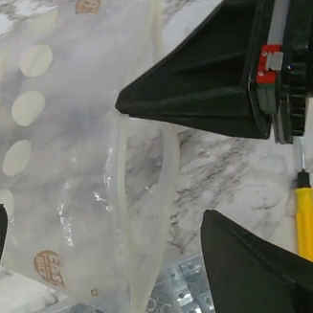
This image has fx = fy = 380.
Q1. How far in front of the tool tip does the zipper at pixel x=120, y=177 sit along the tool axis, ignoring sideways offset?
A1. approx. 54 mm

